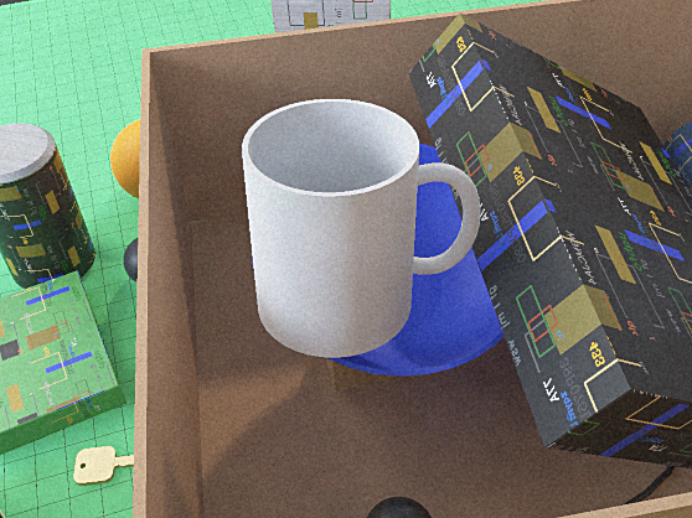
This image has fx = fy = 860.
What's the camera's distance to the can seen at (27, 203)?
617 millimeters

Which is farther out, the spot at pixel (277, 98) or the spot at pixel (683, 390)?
the spot at pixel (277, 98)

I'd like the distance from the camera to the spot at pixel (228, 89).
641 millimeters

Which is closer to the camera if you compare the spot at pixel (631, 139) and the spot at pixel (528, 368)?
the spot at pixel (528, 368)

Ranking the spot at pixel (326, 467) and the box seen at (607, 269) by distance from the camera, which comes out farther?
the spot at pixel (326, 467)

